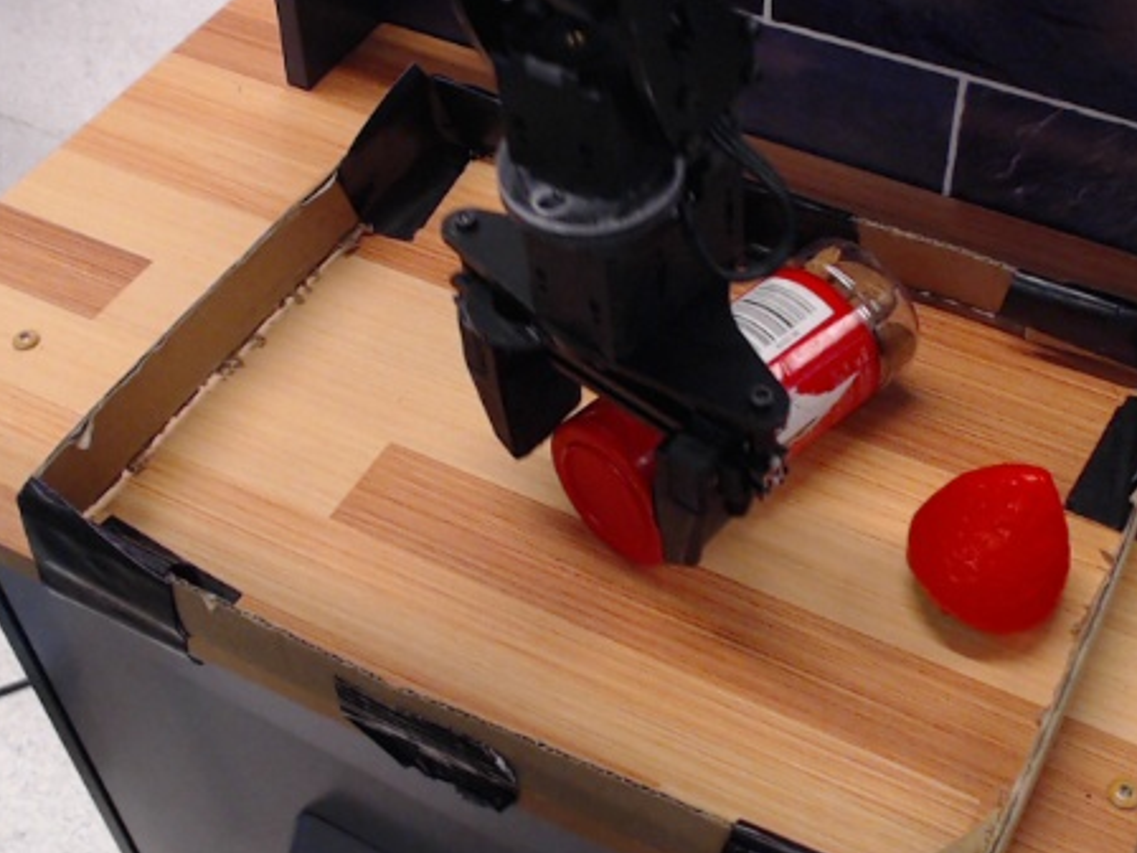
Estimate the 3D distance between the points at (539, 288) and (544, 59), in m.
0.070
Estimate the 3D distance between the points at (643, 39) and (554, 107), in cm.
3.2
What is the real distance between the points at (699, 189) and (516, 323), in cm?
7.0
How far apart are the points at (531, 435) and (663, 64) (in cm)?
15.2
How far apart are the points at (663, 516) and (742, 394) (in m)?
0.047
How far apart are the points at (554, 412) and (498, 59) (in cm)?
13.8
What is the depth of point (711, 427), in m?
0.348
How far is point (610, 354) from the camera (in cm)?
34.6
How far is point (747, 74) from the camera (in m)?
0.322
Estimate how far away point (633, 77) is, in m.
0.296
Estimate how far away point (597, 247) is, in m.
0.321
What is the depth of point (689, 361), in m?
0.347
